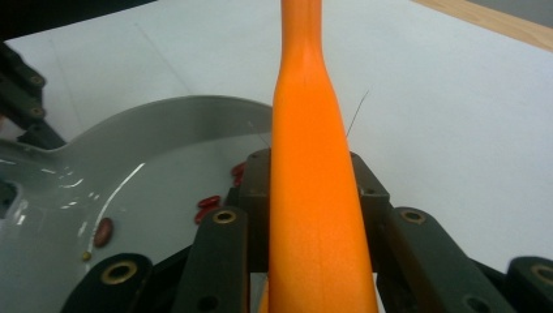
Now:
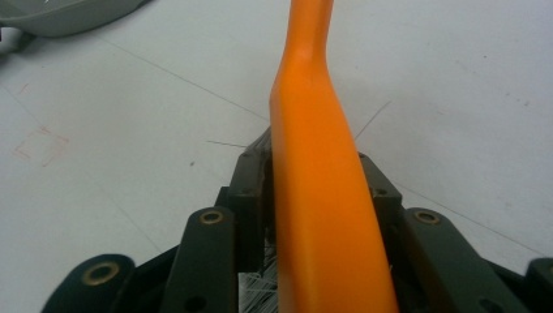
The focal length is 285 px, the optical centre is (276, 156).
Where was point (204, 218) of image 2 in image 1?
on the gripper
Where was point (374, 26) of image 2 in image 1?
out of view
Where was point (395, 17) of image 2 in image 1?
out of view
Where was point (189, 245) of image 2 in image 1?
on the gripper
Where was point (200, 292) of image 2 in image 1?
on the gripper
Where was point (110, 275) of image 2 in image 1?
on the gripper
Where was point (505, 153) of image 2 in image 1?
out of view
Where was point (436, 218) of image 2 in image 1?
on the gripper
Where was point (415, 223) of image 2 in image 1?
on the gripper
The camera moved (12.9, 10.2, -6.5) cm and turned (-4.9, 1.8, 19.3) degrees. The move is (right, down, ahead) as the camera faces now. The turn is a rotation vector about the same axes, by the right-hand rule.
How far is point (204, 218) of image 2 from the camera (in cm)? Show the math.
Same point in image 1: it moves with the camera, so can't triangulate
Estimated depth ≈ 7.1 cm
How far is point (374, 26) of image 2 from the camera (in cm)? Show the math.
Same point in image 1: out of view, so can't triangulate
Estimated depth ≈ 19.4 cm
